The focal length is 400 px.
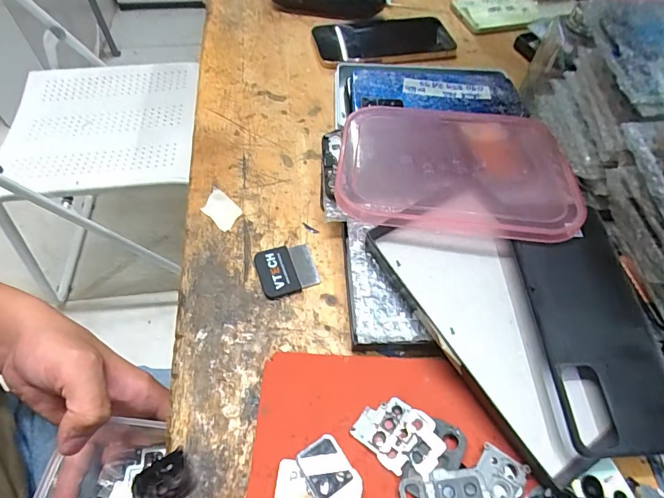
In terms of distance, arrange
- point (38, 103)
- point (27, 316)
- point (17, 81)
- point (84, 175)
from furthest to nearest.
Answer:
point (17, 81) > point (38, 103) > point (84, 175) > point (27, 316)

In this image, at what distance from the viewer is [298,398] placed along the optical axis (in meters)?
0.240

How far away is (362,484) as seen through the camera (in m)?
0.210

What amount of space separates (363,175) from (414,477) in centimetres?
19.4

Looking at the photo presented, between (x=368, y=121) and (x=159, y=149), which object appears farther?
(x=159, y=149)

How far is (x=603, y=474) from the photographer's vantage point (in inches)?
8.38

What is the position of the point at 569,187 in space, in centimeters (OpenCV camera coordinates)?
(16.7, -4.3, 28.2)

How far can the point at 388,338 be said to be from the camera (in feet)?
0.816

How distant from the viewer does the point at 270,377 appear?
0.816 feet

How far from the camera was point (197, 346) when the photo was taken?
0.847 ft

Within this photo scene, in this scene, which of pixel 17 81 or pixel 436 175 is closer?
pixel 436 175

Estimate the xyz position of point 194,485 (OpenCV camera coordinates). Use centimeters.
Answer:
(-7.4, 12.7, 21.6)

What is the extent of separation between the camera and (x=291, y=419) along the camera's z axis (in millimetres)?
232

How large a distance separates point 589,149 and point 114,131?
30.79 inches

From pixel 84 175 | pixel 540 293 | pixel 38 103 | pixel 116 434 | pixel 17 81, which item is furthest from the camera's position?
pixel 17 81

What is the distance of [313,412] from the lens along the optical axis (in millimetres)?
235

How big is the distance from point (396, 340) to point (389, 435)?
0.054m

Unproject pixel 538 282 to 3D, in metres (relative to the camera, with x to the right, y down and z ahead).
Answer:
(0.126, 0.020, 0.246)

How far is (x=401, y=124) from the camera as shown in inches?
12.46

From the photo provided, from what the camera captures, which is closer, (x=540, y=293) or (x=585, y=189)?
(x=540, y=293)

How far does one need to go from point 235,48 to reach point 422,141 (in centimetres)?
26.3

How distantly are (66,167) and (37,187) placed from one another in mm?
58

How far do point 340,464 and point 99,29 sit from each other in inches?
64.12
